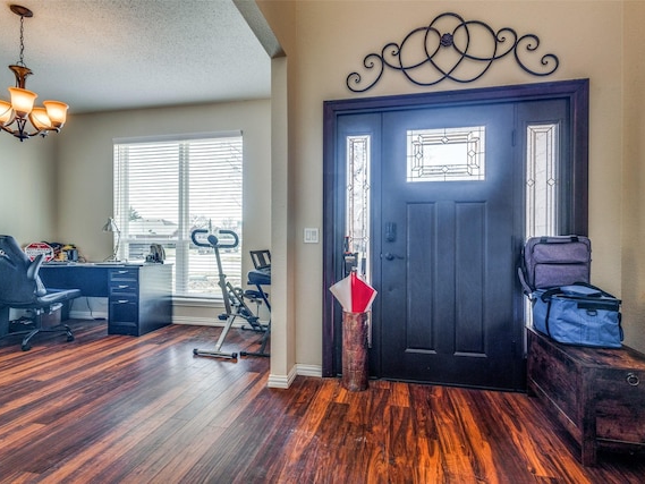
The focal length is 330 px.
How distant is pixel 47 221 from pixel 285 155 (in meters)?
4.16

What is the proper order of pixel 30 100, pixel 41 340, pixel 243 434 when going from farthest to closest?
pixel 41 340, pixel 30 100, pixel 243 434

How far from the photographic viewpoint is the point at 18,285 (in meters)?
3.40

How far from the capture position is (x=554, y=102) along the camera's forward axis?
2346 mm

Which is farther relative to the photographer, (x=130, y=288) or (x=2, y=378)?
(x=130, y=288)

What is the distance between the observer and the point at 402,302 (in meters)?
2.57

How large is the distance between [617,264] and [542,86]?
4.31 feet

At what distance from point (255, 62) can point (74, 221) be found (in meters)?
3.50

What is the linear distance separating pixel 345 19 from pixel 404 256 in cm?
190

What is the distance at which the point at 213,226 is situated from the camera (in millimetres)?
4298

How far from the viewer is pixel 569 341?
1.89m

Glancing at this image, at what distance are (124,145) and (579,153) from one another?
5068mm

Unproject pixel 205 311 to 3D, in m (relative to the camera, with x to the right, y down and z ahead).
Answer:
(-1.52, 0.90, 4.33)

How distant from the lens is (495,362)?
7.95ft

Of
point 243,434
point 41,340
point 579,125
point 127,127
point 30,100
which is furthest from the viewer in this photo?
point 127,127

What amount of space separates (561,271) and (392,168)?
131cm

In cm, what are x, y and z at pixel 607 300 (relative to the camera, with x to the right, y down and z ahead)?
(156, 32, 184)

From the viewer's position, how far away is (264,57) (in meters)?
3.24

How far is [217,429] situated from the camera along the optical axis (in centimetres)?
191

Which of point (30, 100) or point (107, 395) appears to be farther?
point (30, 100)

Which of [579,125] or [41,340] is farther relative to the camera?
[41,340]

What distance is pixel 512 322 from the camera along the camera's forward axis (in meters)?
2.42

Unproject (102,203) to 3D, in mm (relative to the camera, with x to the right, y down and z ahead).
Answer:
(-3058, -536, 4629)
